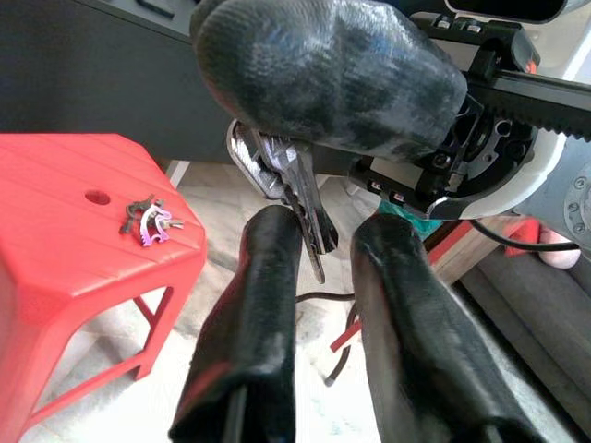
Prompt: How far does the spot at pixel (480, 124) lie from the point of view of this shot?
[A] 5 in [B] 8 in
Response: A

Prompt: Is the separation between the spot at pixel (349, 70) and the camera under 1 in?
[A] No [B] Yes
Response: A

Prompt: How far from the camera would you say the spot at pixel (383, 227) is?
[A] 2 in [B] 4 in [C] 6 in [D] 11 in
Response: B

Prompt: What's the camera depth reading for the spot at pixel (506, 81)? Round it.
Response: 4 in

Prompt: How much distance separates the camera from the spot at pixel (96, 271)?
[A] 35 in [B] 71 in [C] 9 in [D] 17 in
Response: D

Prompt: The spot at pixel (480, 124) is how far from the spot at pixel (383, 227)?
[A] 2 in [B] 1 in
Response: A

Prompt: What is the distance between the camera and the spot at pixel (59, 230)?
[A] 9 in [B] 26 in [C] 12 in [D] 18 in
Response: D

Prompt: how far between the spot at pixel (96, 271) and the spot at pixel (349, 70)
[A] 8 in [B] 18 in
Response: B

